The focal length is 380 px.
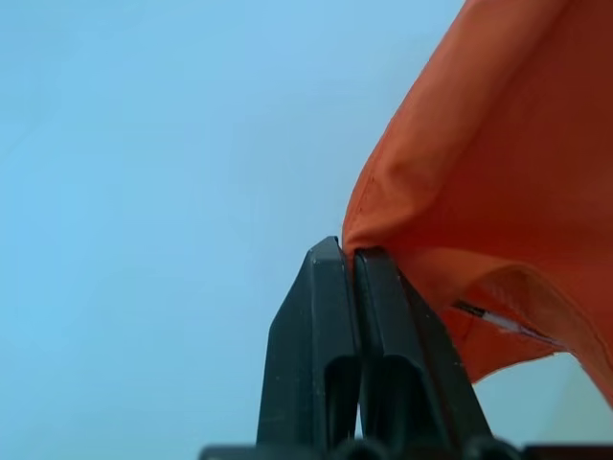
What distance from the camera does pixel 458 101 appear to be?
84 mm

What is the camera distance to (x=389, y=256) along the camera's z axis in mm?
81

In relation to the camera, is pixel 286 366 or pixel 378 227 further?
pixel 378 227

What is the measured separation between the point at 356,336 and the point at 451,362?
0.057ft

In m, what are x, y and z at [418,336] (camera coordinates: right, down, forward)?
(0.020, 0.019, 0.067)

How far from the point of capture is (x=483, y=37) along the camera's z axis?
80mm

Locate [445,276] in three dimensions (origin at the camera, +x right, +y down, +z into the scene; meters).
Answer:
(0.035, 0.011, 0.095)

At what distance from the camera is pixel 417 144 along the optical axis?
86 millimetres

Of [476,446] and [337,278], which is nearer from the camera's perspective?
[476,446]

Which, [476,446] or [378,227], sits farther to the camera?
[378,227]

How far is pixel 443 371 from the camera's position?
6.5cm

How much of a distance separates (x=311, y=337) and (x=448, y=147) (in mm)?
53

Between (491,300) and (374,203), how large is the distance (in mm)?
50

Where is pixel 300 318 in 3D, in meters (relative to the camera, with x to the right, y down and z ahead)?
(-0.001, 0.016, 0.071)

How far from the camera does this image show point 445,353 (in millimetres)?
67

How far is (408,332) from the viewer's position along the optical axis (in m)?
0.067

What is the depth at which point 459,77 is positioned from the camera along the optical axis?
8.3cm

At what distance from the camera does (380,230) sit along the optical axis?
87 millimetres

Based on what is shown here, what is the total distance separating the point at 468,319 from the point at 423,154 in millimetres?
55
